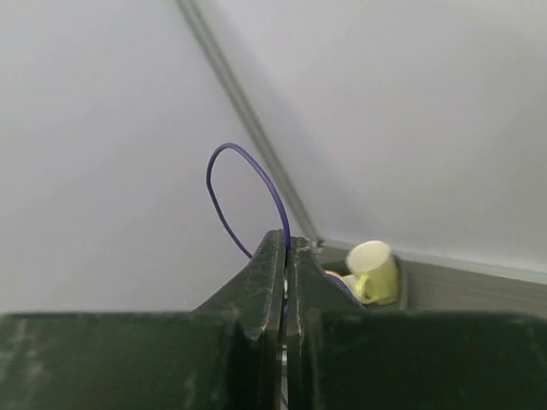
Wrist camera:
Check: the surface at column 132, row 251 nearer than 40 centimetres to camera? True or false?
False.

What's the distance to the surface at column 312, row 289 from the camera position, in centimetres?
9.4 centimetres.

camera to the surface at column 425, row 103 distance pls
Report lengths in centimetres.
66.3 centimetres.

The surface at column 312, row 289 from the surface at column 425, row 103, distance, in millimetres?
643 millimetres.

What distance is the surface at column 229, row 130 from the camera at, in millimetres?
949 millimetres.

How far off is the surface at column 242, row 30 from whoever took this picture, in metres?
0.826 metres.

